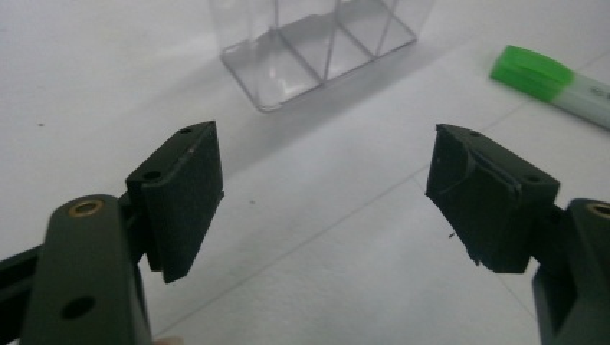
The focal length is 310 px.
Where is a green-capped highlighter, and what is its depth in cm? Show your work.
Pixel: (528, 71)
Endpoints: (548, 103), (565, 66)
Span in the image = √((565 − 548)² + (103 − 66)²) = 41 px
True span ≈ 2.4 cm
Distance from the camera = focal length × true span ÷ span in the image = 310 × 2.4 ÷ 41 = 18.1 cm
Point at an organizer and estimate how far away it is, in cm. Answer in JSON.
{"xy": [292, 42], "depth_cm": 20.7}
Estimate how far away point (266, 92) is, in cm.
18.6
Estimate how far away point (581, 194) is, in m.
0.168
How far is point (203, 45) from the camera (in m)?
0.200
